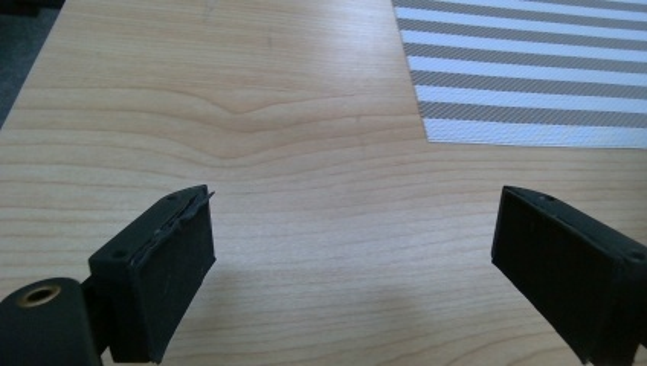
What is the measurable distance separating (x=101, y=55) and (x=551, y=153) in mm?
227

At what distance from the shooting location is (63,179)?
125 mm

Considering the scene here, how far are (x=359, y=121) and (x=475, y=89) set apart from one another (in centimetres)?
7.3

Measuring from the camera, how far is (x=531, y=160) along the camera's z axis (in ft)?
0.529

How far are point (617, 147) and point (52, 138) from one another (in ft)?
0.884

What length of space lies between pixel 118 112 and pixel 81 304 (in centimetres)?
11.4

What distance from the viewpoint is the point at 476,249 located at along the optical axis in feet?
0.442

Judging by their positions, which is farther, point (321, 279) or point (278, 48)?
point (278, 48)

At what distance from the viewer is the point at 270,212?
0.130 m

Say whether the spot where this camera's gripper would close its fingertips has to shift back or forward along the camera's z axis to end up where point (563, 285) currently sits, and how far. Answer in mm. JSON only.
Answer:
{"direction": "back", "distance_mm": 42}

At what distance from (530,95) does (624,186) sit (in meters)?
0.065

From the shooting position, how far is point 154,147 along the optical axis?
0.451ft

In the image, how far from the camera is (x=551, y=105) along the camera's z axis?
18.3cm

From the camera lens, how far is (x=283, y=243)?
0.125m

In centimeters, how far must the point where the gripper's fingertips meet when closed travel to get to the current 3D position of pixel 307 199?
2.8

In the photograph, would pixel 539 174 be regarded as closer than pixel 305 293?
No

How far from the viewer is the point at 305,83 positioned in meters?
0.166

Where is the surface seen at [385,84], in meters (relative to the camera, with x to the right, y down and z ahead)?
(0.033, -0.051, 0.173)

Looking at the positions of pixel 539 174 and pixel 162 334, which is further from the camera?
pixel 539 174

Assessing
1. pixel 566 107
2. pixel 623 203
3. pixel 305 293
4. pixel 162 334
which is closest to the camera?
pixel 162 334

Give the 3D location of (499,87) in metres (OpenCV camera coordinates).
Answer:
(0.099, -0.053, 0.184)

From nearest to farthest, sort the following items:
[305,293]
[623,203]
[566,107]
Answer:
1. [305,293]
2. [623,203]
3. [566,107]

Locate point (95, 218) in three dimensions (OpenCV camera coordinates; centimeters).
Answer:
(-8.3, 1.3, 12.0)

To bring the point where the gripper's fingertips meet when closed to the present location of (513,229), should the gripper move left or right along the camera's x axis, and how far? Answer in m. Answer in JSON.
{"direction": "right", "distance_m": 0.038}

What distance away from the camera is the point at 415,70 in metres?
0.181

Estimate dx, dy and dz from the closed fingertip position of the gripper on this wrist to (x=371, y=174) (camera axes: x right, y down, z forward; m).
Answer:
(0.011, -0.010, 0.033)

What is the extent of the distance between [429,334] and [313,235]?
0.054 meters
